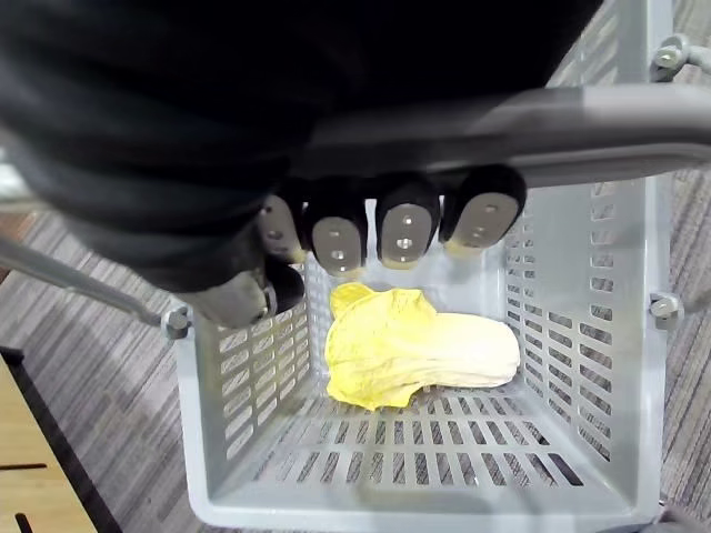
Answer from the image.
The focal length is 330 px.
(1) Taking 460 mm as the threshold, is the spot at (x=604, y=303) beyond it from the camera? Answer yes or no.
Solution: No.
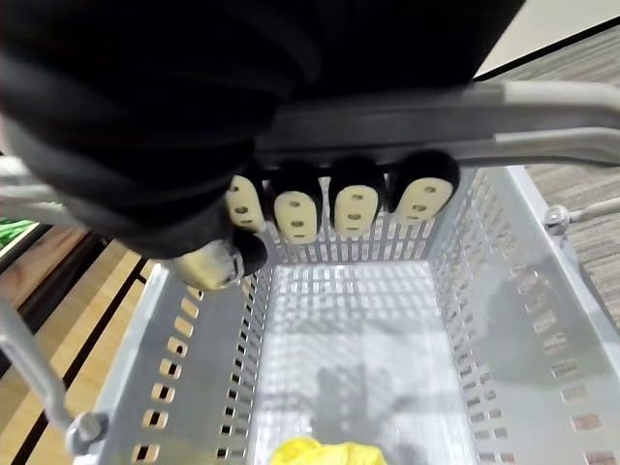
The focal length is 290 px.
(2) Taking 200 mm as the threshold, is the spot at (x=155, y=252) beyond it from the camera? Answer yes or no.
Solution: No.
